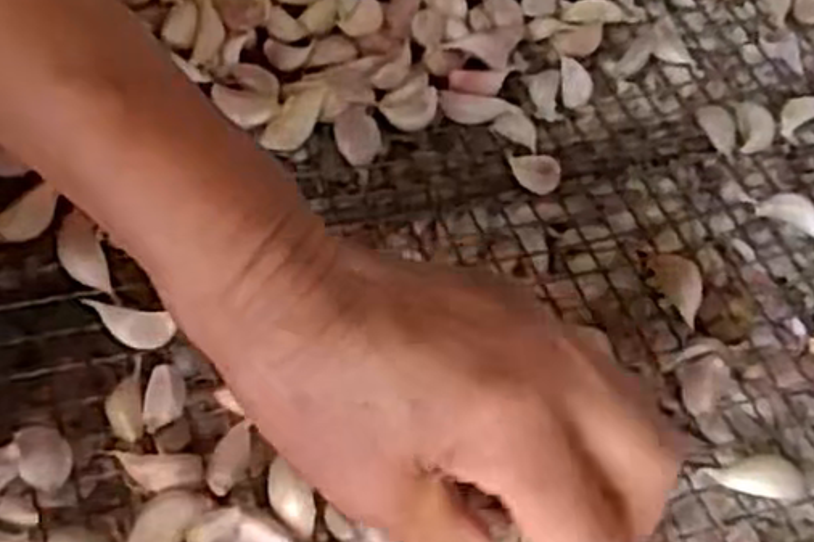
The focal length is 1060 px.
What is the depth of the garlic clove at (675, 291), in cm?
41.1
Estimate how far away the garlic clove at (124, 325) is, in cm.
35.9
